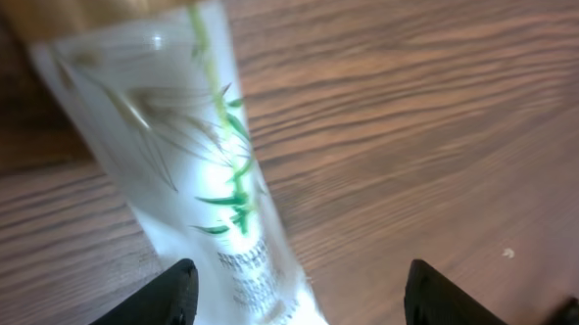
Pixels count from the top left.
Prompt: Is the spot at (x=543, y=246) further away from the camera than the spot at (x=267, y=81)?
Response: yes

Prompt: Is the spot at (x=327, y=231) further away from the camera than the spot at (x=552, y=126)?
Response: no

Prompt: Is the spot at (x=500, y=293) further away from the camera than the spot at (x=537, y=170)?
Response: yes

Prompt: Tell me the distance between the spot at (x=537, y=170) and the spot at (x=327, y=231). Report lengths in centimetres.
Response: 21.2 cm

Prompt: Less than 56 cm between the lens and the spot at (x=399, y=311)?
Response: yes

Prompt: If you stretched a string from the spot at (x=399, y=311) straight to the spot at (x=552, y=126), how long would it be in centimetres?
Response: 19.5 cm

